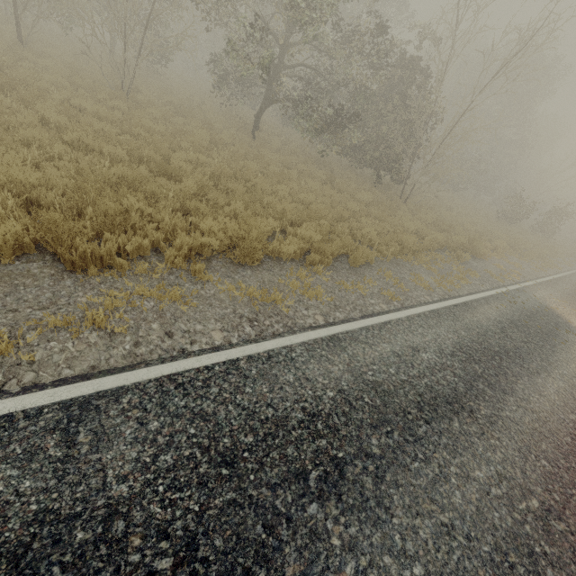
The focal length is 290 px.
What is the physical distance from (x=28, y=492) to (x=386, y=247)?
908 centimetres

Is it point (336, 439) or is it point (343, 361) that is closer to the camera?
point (336, 439)

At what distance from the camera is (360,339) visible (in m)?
5.03

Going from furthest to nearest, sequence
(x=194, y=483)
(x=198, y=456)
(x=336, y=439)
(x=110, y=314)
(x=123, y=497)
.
1. (x=110, y=314)
2. (x=336, y=439)
3. (x=198, y=456)
4. (x=194, y=483)
5. (x=123, y=497)

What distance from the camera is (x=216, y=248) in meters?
5.56

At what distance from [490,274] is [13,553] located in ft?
46.8

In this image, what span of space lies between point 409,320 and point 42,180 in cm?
777

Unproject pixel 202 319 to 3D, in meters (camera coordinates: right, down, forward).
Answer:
(-1.29, 0.47, 4.36)

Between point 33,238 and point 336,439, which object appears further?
point 33,238

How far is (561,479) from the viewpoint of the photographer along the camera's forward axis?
156 inches

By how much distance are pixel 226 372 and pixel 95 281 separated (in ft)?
8.00

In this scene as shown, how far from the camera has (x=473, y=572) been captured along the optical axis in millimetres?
2678

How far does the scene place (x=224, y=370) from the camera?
3.59m

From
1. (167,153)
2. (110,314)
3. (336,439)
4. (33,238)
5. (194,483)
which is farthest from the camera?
(167,153)

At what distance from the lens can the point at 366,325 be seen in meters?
5.47

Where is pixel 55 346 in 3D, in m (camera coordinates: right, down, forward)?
(-2.63, 0.67, 3.26)

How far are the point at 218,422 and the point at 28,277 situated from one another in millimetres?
3270

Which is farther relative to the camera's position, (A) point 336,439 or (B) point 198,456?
(A) point 336,439

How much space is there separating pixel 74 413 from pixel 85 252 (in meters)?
2.49

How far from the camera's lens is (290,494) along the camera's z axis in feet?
8.81

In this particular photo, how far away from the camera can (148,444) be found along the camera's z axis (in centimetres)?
264

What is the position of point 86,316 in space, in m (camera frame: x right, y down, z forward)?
(-2.59, 0.37, 3.71)

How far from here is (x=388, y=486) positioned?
3.05 meters
